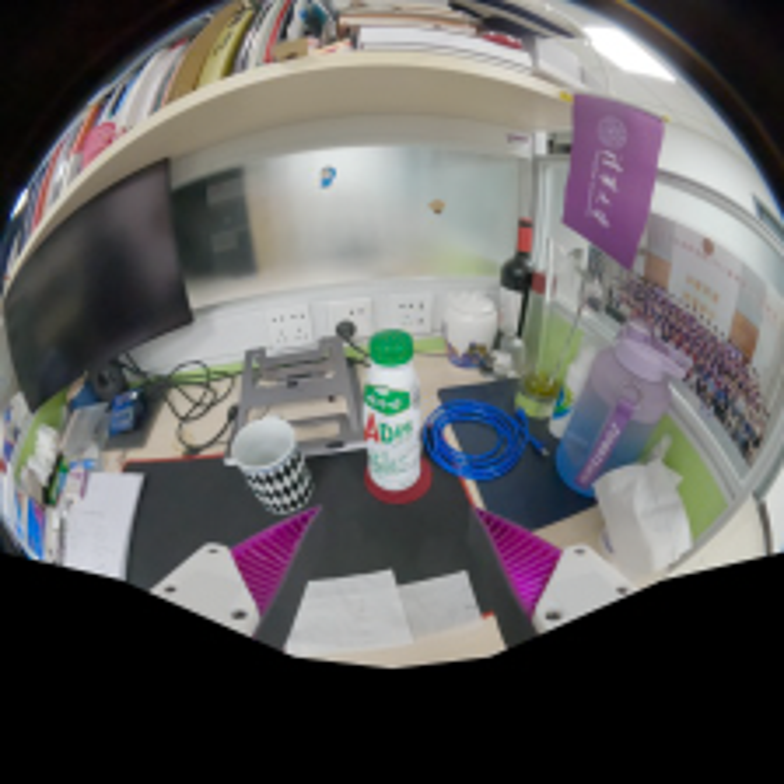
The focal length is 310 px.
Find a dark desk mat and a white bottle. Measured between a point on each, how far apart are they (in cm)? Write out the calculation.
Dark desk mat: at (393, 533), depth ~ 32.0 cm
White bottle: at (393, 414), depth ~ 28.7 cm
Offset across the image ~ 13.9 cm
Depth offset = 32.0 - 28.7 = 3.3 cm
Distance = sqrt(offset across the image**2 + depth offset**2) = sqrt(13.9**2 + 3.3**2) = 14.3 cm
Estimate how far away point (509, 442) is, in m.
0.418
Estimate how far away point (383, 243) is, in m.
0.510
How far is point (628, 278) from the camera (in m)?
0.295
